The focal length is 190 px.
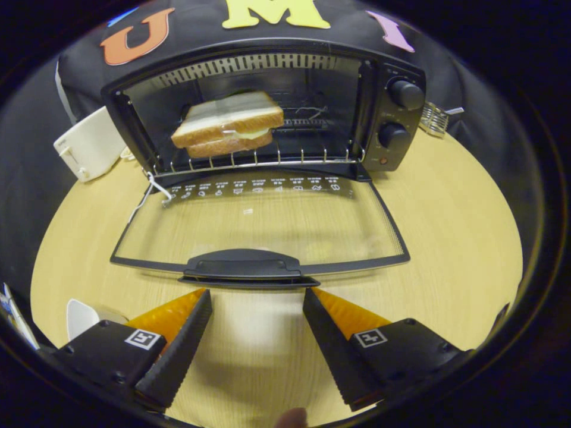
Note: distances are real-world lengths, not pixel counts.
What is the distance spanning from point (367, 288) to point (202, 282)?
14.4 cm

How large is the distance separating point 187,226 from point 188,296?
0.324 feet

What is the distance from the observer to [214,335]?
11.8 cm

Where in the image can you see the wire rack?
[260,159]

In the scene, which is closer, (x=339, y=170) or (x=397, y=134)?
(x=397, y=134)

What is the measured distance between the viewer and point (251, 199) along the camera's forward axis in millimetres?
215

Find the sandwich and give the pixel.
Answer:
[228, 123]

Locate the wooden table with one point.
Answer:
[455, 249]

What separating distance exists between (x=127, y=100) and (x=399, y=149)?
0.314m

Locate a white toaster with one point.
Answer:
[90, 142]

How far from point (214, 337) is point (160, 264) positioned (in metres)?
0.087

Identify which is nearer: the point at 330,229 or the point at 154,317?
the point at 154,317

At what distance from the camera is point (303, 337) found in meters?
0.122

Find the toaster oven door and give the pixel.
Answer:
(260,222)

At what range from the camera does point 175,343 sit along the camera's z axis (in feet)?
0.202

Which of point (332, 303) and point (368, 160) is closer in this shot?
point (332, 303)

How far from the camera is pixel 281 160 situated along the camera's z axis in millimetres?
215

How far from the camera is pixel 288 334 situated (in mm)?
124

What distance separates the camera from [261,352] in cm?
11.0

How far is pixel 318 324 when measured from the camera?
10.9cm

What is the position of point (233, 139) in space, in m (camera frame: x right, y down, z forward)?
(-0.046, -0.081, 0.162)

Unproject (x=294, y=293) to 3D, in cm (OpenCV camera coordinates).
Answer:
(1.0, 7.7, 14.9)
